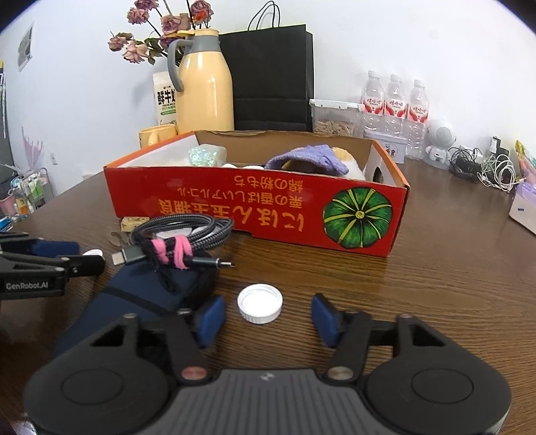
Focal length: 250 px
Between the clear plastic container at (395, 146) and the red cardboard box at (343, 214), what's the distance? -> Estimated: 42.9 cm.
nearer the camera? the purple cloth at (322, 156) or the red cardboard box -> The red cardboard box is closest.
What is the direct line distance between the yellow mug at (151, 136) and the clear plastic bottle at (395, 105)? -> My estimate is 59.7 cm.
